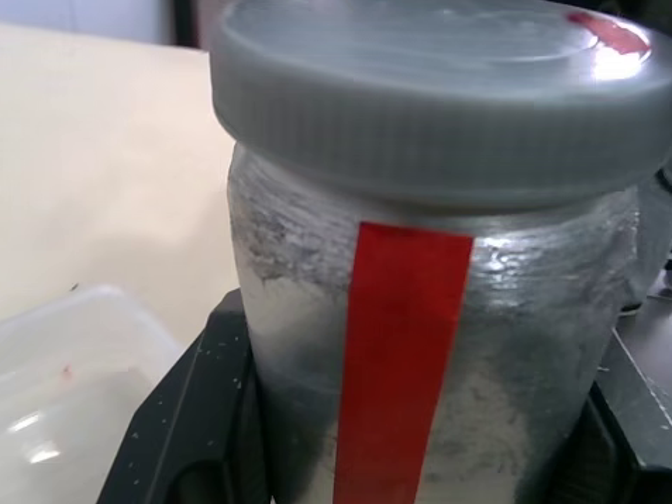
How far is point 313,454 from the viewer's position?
65 mm

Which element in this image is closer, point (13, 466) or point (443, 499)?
point (443, 499)

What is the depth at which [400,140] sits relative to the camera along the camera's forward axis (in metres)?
0.051

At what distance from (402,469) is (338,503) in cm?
1.1

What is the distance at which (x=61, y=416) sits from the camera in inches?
9.23

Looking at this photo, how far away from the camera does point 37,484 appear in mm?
209

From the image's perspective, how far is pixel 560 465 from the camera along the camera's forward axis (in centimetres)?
6.8

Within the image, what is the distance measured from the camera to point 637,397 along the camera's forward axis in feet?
0.207

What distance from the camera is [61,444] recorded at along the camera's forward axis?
22.4 centimetres

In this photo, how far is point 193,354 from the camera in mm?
71

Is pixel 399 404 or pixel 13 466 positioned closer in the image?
pixel 399 404

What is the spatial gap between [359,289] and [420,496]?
0.027 meters

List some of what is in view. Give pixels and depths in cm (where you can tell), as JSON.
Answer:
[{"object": "jar", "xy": [431, 387], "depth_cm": 5.6}, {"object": "lid", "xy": [445, 85]}, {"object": "box", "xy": [16, 441], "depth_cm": 22.4}]

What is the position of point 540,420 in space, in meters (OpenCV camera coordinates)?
(0.022, 0.019, 0.060)

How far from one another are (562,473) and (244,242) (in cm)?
4.8

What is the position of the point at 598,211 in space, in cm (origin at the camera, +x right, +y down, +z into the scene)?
(2.6, -0.4, 5.5)

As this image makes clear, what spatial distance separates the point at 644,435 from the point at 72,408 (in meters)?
0.235
